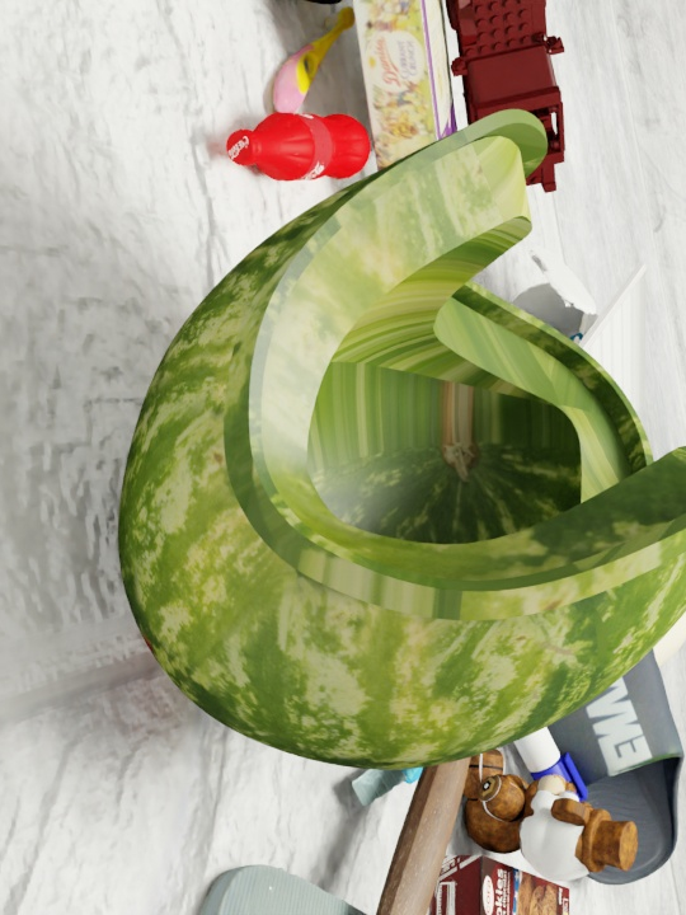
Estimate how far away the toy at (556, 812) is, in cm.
70.8
